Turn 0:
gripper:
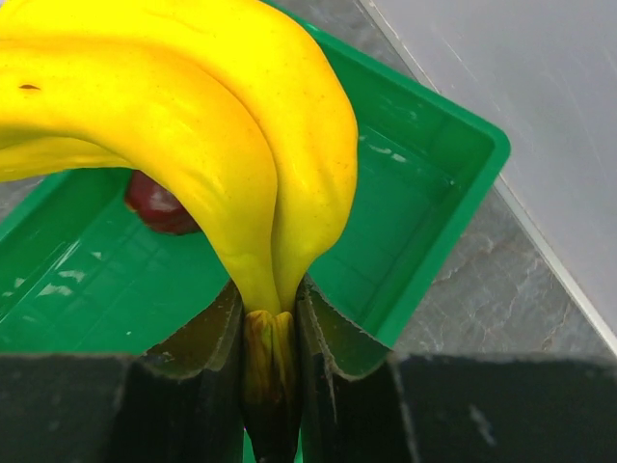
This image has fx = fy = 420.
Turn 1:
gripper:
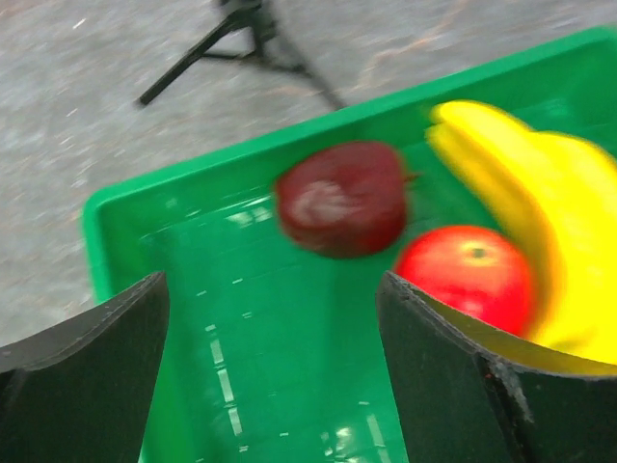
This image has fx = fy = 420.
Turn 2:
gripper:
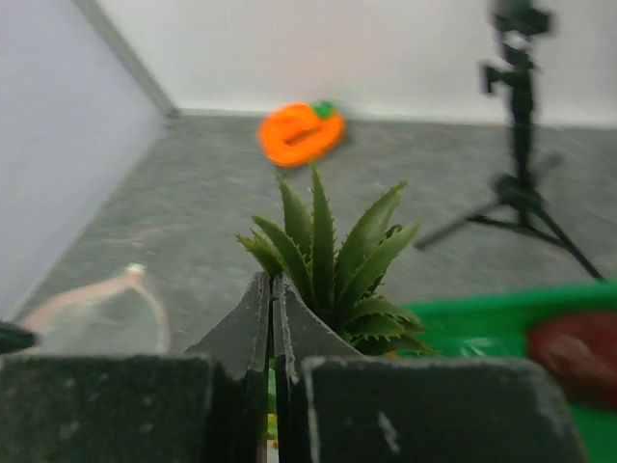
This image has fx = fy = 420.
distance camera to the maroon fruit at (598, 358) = 30.2cm.
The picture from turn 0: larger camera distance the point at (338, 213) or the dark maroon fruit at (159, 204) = The dark maroon fruit at (159, 204).
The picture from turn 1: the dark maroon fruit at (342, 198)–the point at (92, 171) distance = 21.3cm.
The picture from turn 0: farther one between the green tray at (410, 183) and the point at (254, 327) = The green tray at (410, 183).
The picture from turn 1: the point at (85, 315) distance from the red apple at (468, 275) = 18.1cm.
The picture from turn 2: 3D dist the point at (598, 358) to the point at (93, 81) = 92.4cm.
